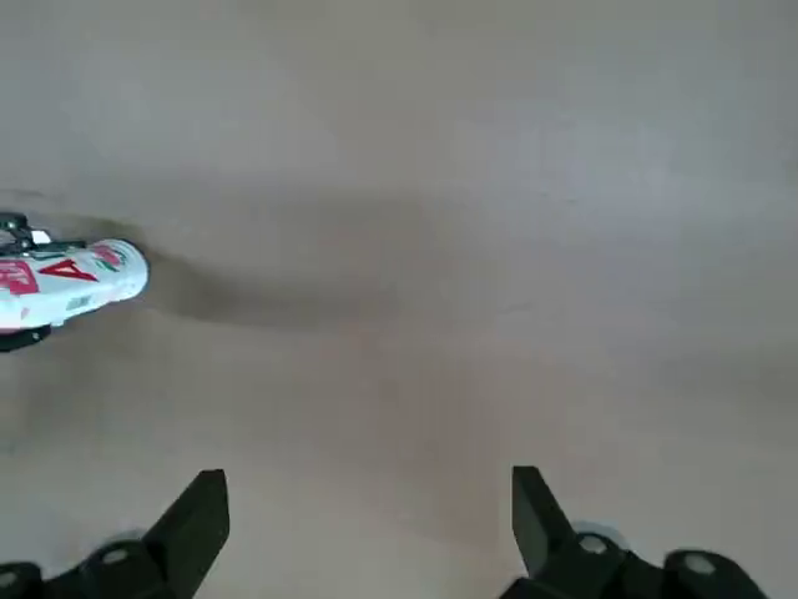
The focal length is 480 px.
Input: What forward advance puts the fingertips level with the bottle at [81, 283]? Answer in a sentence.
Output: Measured along the approach axis, the fingertips are short of the bottle at [81, 283] by 26.9 centimeters.
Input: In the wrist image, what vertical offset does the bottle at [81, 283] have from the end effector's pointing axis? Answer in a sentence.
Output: According to the wrist camera, the bottle at [81, 283] sits relative to the claw's center line at 3.9 centimeters up.
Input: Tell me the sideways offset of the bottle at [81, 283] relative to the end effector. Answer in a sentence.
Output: The left-right offset of the bottle at [81, 283] with respect to the end effector is 27.2 centimeters to the left.
